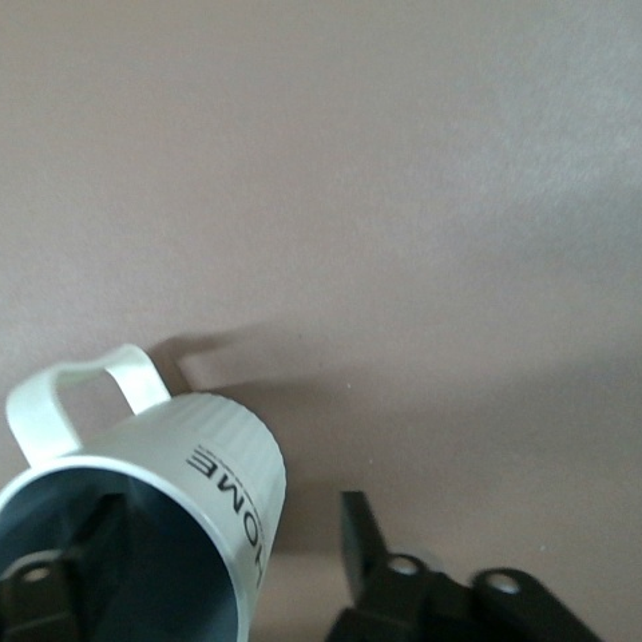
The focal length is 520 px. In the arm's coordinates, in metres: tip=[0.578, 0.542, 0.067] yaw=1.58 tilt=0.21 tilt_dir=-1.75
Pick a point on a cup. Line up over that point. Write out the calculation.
Cup: pixel (143, 514)
Where the gripper would land: (265, 460)
Gap right in the image ≈ -0.032 m
Gap up in the image ≈ -0.004 m
Image right, in the arm's axes = (cos(yaw), sin(yaw)) = (cos(1.58), sin(1.58)) = (-0.009, 1.000)
Image up, in the arm's axes = (-sin(yaw), cos(yaw)) = (-1.000, -0.009)
Move = gap right × image right + gap up × image up = -0.032 × (-0.009, 1.000) + (-0.004) × (-1.000, -0.009) = (0.004, -0.032) m
New position = tip + move = (0.578, 0.542) + (0.004, -0.032) = (0.582, 0.510) m
Length of the move = √(0.004² + (-0.032)²) = 0.032 m
Lined up already (within 0.02 m)? 0.032 ≥ 0.02, so no
